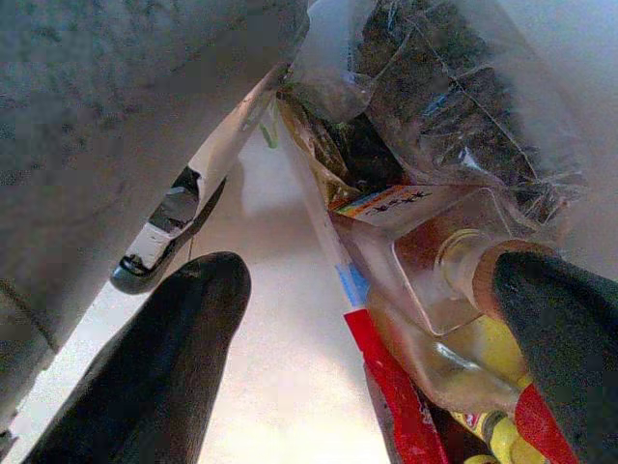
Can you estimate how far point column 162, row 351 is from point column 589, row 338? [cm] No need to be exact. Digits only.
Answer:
7
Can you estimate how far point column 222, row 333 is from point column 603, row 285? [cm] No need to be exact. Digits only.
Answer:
7
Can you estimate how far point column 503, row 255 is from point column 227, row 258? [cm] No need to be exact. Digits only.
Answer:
7
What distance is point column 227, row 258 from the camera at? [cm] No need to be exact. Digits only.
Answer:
9
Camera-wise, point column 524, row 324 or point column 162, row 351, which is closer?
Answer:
point column 162, row 351
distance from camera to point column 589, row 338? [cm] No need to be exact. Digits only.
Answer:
7
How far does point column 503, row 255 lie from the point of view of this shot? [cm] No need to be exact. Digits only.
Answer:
10
